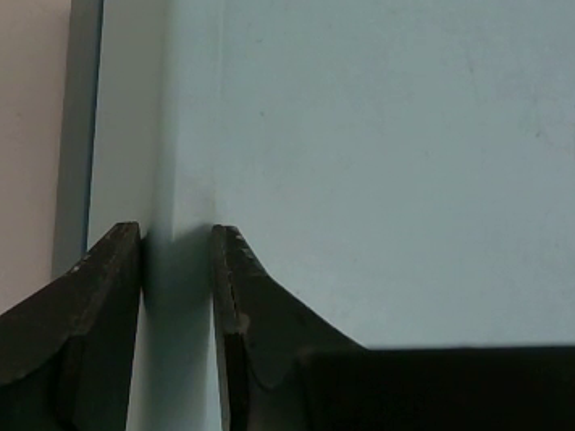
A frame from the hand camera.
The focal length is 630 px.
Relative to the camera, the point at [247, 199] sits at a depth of 16.2 cm.
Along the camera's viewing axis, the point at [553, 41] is 21.5 cm out.
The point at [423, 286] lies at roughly 18.4 cm from the camera.
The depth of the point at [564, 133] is 21.5 cm.
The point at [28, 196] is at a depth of 28.1 cm.
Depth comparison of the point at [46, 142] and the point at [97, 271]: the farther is the point at [46, 142].
